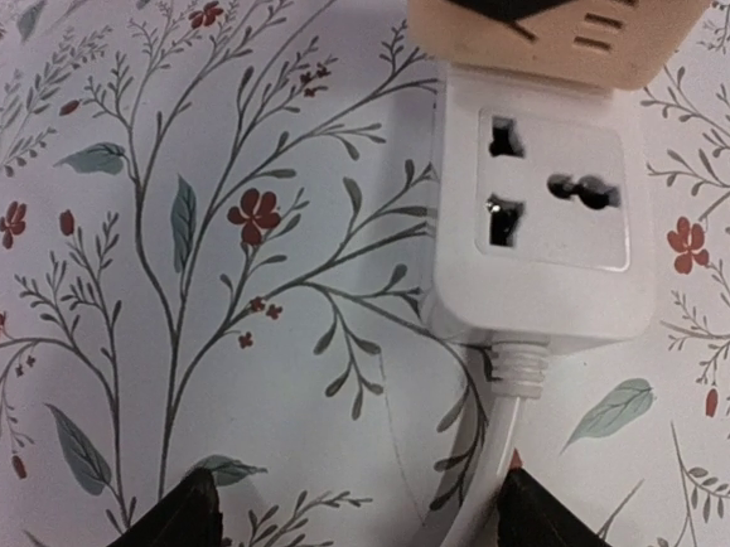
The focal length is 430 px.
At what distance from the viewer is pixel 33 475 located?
3.87 inches

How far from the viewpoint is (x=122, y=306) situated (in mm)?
110

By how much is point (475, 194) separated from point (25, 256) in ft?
0.463

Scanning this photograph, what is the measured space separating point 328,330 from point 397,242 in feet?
0.095

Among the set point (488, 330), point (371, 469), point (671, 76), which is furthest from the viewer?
point (671, 76)

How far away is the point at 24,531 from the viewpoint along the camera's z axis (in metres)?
0.093

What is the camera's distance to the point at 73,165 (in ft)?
0.399

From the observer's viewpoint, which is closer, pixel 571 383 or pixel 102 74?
pixel 571 383

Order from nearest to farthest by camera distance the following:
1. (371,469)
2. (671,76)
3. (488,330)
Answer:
(488,330)
(371,469)
(671,76)

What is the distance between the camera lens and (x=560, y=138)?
0.084 m

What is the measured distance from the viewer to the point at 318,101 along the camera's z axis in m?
0.122

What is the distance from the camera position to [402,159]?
0.383ft

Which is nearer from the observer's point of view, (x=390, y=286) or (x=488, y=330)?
(x=488, y=330)

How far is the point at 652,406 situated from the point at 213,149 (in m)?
0.148

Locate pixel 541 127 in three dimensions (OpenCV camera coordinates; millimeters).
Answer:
(38, -31, 84)

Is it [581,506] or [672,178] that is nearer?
[581,506]

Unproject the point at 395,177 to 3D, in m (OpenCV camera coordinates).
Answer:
(0.008, -0.026, 0.116)

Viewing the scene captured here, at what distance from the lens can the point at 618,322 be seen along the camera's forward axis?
0.074 m

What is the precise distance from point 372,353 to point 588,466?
2.61 inches

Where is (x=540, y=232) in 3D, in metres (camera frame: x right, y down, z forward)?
(0.034, -0.008, 0.079)

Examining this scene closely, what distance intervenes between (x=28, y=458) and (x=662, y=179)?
22.2 centimetres

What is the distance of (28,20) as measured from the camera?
0.145m

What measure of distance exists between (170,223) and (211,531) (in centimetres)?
8.4
